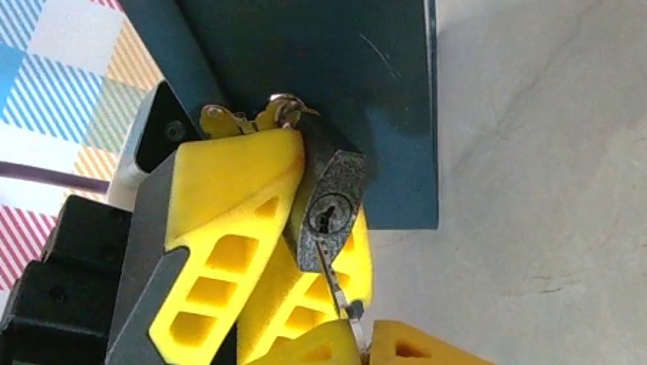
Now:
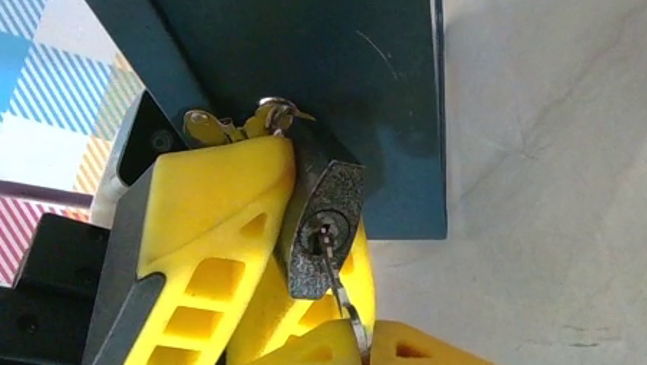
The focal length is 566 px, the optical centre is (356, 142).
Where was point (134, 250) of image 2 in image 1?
moved
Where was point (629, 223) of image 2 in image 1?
[586, 185]
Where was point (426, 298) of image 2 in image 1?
[413, 270]
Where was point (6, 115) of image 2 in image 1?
out of view
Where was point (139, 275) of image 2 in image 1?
moved
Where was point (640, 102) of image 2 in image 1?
[595, 84]
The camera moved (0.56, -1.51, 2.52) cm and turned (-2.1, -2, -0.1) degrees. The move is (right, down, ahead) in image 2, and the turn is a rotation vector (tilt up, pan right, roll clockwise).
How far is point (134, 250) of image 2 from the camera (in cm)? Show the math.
Match in image 1: it moved, so can't triangulate
Depth by eye ≈ 11.6 cm
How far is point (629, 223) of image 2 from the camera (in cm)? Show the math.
Match in image 1: (586, 185)
Lens distortion: small
Corrected for the turn = (586, 185) rotated by (2.1, 2, 0.1) degrees = (609, 165)
Disparity in y = 165 − 223 = -58 px
Pixels from centre = 165 − 142 = 23 px
Depth = (focal length × move down − pixels from centre × move ahead) ÷ disparity = (566 × (-1.51) − 23 × 2.52) ÷ (-58) = (-854.66 − 57.96) ÷ (-58) = -912.62 ÷ (-58) = 15.7 cm
